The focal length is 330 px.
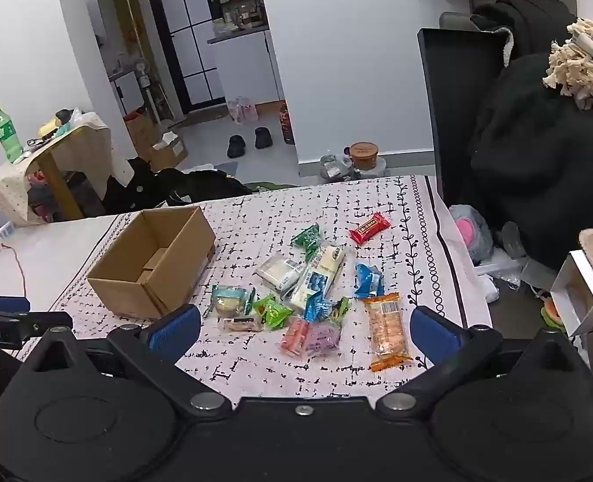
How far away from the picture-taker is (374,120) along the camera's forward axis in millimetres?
1482

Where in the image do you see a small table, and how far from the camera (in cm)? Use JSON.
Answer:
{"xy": [46, 150], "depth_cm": 82.8}

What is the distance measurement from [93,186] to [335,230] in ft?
4.59

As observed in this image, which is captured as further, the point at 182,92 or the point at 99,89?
the point at 182,92

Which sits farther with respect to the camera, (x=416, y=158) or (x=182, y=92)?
(x=182, y=92)

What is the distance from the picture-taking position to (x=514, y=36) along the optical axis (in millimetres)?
382

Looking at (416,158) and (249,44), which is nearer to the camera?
(416,158)

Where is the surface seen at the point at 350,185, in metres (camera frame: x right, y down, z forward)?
(0.113, -0.116, 0.674)

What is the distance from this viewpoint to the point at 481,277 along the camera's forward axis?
40.6 centimetres

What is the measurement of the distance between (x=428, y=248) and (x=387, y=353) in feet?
0.66

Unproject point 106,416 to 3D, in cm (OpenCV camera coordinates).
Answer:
(-3.6, 3.3, 4.7)

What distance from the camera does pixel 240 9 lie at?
7.595 ft

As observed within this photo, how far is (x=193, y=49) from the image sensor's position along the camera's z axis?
2.80 m

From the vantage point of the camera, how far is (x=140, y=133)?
2.01 m

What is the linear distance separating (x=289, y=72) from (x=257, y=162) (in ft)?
2.25

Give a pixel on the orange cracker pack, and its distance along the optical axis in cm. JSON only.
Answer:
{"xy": [387, 330], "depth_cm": 38.1}

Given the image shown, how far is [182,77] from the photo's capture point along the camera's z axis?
3016 mm

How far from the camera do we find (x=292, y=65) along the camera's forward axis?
1.35 metres

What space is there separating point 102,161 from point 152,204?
1.259 feet
